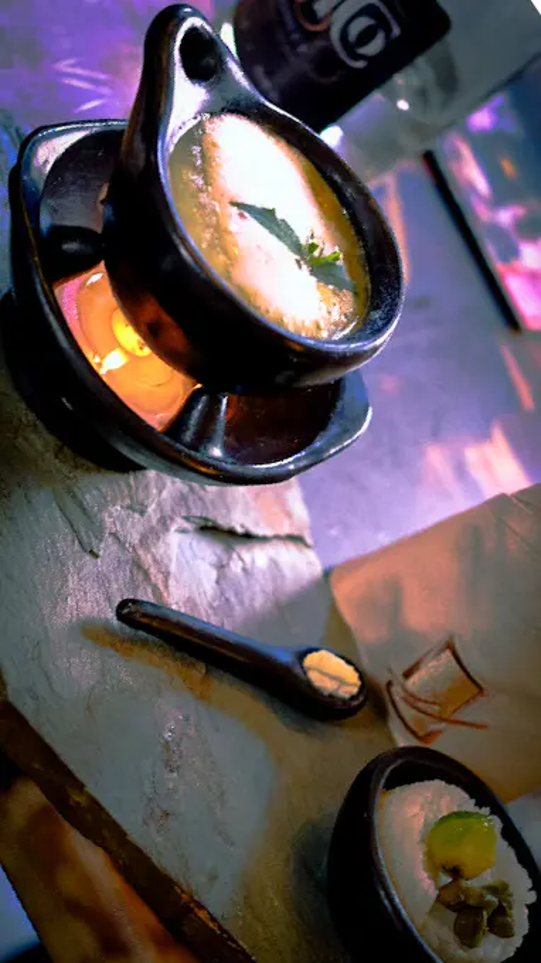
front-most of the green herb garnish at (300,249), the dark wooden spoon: green herb garnish
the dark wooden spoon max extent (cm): 12
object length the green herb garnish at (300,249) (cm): 6
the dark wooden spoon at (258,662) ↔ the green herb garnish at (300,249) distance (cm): 19
